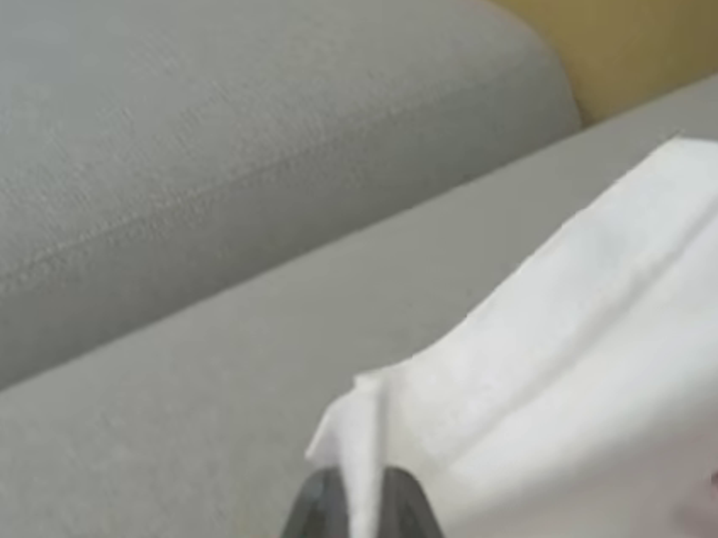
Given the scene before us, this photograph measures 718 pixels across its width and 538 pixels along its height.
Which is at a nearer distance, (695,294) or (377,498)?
(377,498)

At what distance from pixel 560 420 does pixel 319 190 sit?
1.344 feet

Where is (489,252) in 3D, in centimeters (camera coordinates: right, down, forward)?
(5.5, -0.6, 35.4)

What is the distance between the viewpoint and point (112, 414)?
0.977 feet

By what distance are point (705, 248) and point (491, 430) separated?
0.156 feet

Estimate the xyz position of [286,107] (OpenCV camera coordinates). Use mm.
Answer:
(-44, -97, 536)

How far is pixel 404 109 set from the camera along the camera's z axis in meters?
0.556

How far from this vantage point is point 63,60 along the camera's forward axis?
1.868 ft

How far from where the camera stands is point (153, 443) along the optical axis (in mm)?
280

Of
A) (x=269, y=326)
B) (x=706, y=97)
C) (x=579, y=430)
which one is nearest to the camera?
(x=579, y=430)

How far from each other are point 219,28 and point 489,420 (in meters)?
0.520

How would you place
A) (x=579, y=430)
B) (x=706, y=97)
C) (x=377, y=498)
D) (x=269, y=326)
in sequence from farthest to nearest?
(x=706, y=97), (x=269, y=326), (x=579, y=430), (x=377, y=498)

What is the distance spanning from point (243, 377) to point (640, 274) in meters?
0.194

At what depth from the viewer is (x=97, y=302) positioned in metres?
0.460

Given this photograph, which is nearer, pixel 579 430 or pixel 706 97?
pixel 579 430

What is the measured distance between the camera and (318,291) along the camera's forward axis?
352 millimetres

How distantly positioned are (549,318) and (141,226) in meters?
0.377

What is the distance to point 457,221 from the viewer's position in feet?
1.273

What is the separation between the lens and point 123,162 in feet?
1.621

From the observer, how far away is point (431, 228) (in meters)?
0.386

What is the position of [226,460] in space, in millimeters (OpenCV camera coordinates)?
(-43, 63, 267)

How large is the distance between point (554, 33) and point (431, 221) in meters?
0.358

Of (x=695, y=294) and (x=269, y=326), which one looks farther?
(x=269, y=326)
